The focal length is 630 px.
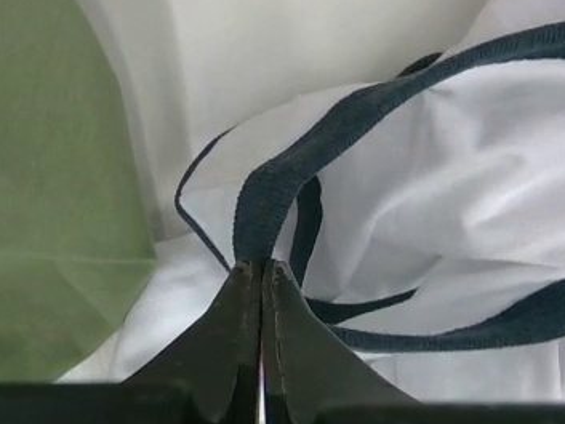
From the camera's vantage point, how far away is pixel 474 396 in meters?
0.219

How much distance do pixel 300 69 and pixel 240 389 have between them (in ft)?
0.623

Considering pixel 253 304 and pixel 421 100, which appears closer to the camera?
pixel 253 304

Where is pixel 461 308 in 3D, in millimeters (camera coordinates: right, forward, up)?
(53, 188, -28)

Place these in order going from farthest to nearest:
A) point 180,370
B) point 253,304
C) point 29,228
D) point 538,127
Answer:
1. point 29,228
2. point 538,127
3. point 253,304
4. point 180,370

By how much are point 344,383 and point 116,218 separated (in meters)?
0.132

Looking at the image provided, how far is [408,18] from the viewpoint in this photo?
0.254 meters

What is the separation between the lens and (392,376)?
226 millimetres

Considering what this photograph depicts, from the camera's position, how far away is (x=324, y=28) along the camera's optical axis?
0.250 metres

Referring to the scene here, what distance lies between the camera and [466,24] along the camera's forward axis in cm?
25.7

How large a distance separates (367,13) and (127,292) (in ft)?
0.473

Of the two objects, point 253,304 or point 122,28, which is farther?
point 122,28

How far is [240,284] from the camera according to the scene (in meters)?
0.126

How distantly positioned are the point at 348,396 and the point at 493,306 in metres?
0.122

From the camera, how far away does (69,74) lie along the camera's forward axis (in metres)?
0.185

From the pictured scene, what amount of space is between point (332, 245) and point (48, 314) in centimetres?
11.5

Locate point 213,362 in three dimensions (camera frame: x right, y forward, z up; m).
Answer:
(-0.010, 0.087, -0.021)

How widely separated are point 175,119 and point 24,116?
0.072 metres

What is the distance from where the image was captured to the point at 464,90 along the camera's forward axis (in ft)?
0.560

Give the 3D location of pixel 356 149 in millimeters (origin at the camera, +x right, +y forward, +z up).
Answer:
(21, 179, 18)

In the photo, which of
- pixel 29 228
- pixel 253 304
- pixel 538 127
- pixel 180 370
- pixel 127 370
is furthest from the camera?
pixel 127 370

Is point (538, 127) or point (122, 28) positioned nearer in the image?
point (538, 127)

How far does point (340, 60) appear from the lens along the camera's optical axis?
25.1 centimetres
